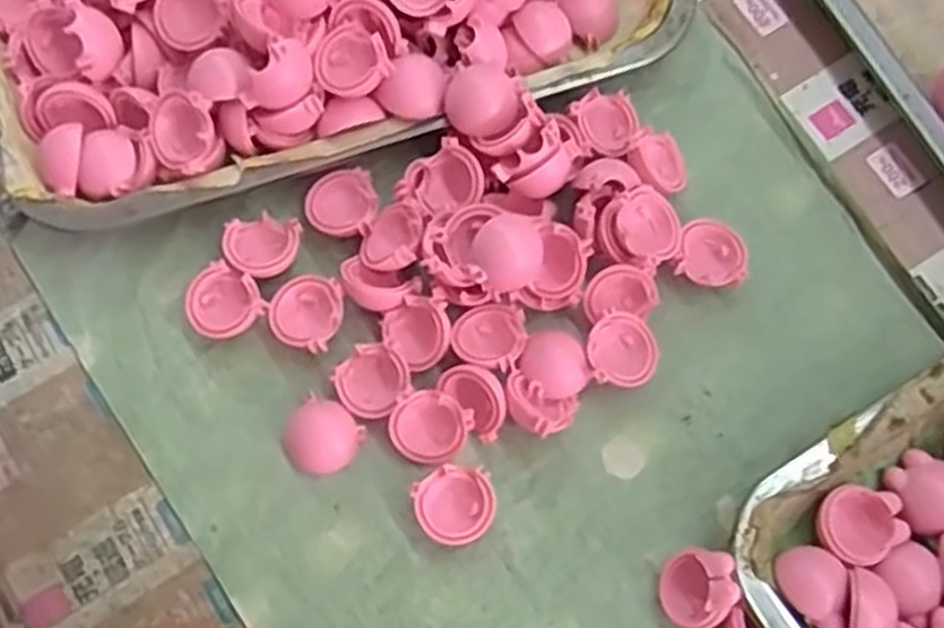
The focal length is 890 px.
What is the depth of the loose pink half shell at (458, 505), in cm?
33.9
